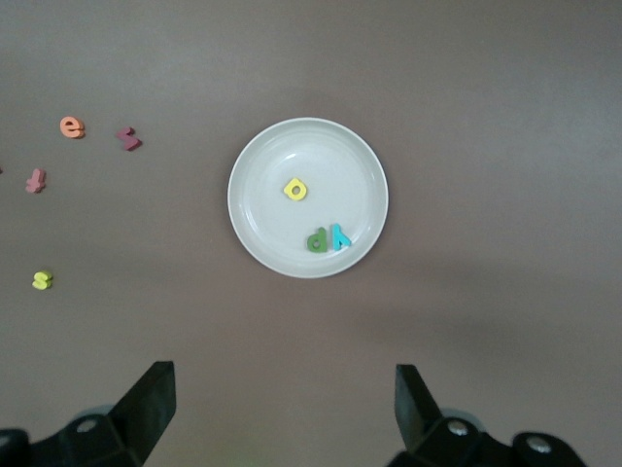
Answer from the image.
<question>Approach-axis distance from fingertips to the yellow letter @ (296, 190), please. (in mm)</question>
<answer>330 millimetres</answer>
<question>You're trying to reach the green letter @ (319, 240). Move left or right?</question>
<answer>Right</answer>
<question>Q: lateral offset of the teal letter @ (338, 236) from the end effector's fingertips. (in mm)</question>
<answer>46 millimetres right</answer>
<question>How far left or right should I steer the arm to line up with the beige plate @ (255, 218)? (in mm)</question>
<answer>62 millimetres left</answer>
